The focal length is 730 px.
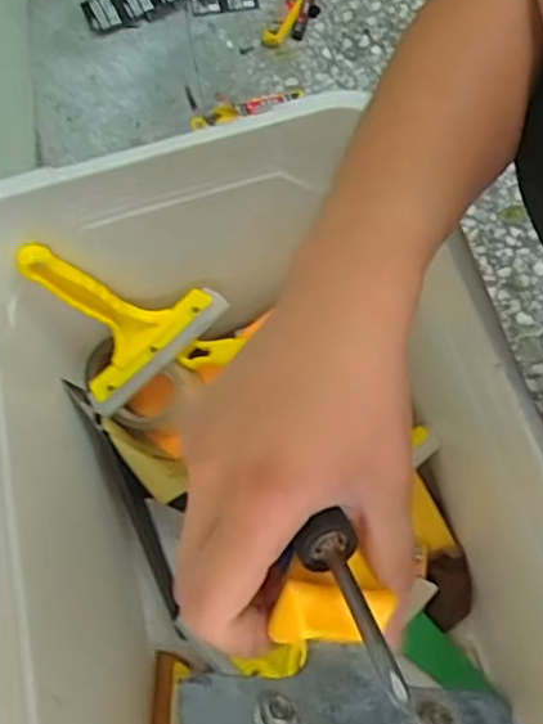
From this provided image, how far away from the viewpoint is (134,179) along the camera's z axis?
0.506 m

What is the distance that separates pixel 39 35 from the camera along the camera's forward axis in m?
0.917

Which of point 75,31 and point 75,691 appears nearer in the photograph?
point 75,691

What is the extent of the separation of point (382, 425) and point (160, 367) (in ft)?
1.345

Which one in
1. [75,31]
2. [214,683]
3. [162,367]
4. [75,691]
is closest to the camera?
[214,683]

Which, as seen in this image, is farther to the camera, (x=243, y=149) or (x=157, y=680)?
(x=157, y=680)

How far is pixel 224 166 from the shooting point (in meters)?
0.513

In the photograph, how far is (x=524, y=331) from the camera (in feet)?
2.261

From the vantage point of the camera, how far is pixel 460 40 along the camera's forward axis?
0.319 metres

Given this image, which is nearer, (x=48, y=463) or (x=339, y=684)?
(x=339, y=684)

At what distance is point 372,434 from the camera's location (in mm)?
240

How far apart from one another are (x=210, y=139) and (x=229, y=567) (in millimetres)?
338

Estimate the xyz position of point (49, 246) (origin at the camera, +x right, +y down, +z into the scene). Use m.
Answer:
(-0.163, -0.086, 0.543)

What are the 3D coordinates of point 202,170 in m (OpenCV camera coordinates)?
(-0.049, -0.136, 0.512)

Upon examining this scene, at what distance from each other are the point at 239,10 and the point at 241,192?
0.477 meters

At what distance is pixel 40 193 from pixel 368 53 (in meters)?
0.509

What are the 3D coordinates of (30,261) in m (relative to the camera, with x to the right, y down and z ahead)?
(-0.172, -0.073, 0.530)

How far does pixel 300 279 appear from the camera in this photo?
269mm

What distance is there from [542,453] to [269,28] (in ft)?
2.236

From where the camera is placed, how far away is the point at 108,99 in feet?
2.854

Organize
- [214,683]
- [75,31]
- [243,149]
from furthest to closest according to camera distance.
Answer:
[75,31], [243,149], [214,683]

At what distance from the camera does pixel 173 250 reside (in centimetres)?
58.1

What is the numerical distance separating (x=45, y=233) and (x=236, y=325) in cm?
22.0
